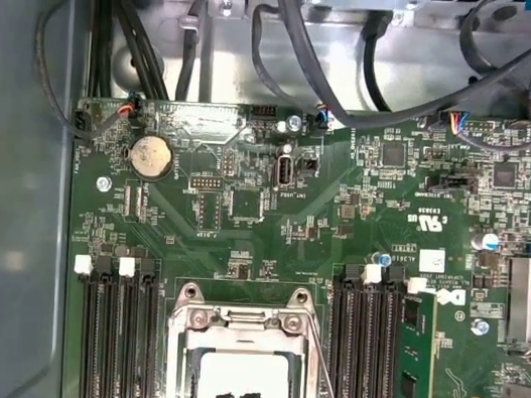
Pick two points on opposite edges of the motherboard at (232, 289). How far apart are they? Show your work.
Actual span ≈ 22.8 cm
Edge pixels: (66, 285), (528, 297)
Apparent span = √((528 − 66)² + (297 − 285)²) = 462 px
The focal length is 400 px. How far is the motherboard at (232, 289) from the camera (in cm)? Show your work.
Distance from the camera = focal length × actual span ÷ apparent span = 400 × 22.8 ÷ 462 = 19.7 cm
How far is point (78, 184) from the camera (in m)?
0.201
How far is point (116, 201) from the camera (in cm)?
20.1
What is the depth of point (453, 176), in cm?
19.2
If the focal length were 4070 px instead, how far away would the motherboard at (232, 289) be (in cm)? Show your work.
Distance from the camera = focal length × actual span ÷ apparent span = 4070 × 22.8 ÷ 462 = 200.9 cm
